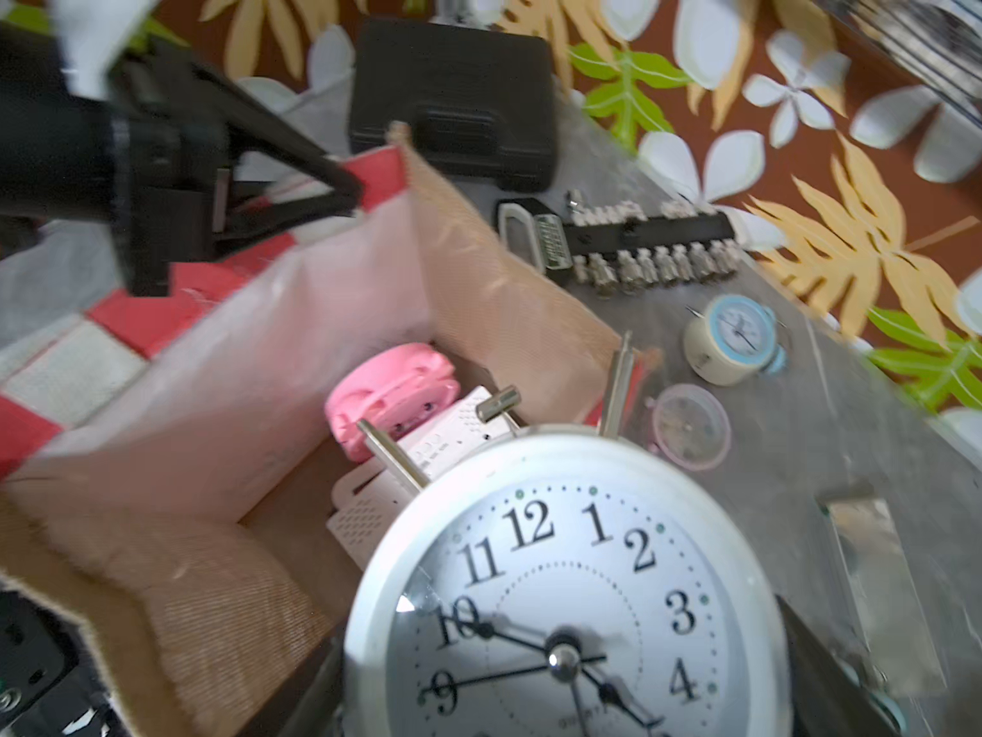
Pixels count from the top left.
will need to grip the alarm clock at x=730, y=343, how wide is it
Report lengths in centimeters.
Roughly 9.8 centimeters.
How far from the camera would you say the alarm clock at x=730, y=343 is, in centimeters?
Roughly 45.6 centimeters.
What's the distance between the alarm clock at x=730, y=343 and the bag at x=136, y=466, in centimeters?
Roughly 48.6 centimeters.
